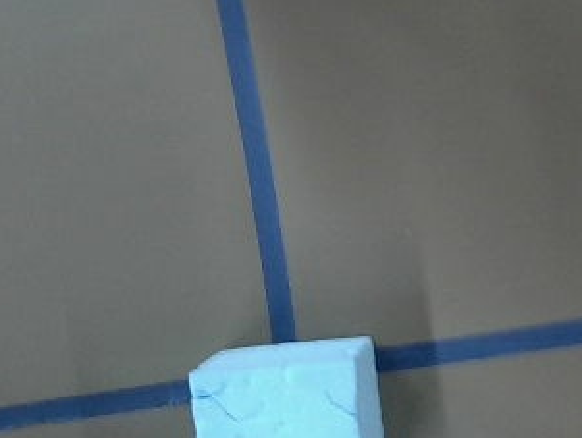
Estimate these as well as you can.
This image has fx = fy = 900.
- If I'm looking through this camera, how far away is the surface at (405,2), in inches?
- Its depth is about 13.7 in.
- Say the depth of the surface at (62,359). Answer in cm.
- Roughly 37.1 cm.
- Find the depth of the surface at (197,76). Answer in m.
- Estimated at 0.363 m.
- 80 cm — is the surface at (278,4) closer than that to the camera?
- Yep.
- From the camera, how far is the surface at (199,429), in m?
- Estimated at 0.297 m.
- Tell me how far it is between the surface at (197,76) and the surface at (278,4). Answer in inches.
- Somewhere around 1.7 in.
